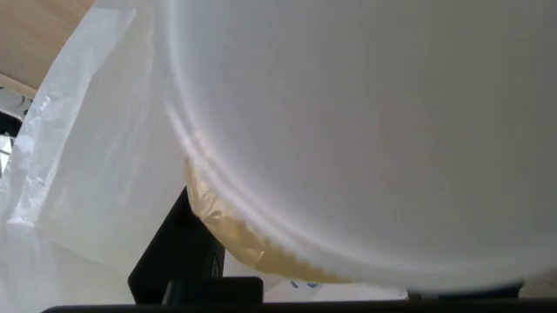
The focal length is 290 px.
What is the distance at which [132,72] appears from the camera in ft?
0.462

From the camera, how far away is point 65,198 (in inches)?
5.90

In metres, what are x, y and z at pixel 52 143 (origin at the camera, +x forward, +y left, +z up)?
(0.139, 0.111, 0.006)

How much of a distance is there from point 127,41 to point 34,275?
0.140 m

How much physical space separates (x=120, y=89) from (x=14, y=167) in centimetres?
6.6

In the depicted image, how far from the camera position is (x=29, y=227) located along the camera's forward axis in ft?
0.487

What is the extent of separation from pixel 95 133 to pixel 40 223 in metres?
0.058

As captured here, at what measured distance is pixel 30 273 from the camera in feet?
0.515

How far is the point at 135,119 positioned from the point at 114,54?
0.108ft

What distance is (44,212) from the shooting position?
148 millimetres

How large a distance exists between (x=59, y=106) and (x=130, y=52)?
0.141ft

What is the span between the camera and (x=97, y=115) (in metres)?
0.141

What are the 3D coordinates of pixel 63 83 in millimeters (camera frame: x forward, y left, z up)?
(135, 103, 34)

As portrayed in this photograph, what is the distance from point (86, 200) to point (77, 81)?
0.065 m

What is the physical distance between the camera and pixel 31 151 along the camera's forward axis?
139 mm

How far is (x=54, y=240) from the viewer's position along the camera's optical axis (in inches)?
6.13

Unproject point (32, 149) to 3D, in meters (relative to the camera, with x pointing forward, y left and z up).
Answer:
(0.139, 0.121, 0.003)

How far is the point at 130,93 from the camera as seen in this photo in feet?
0.470
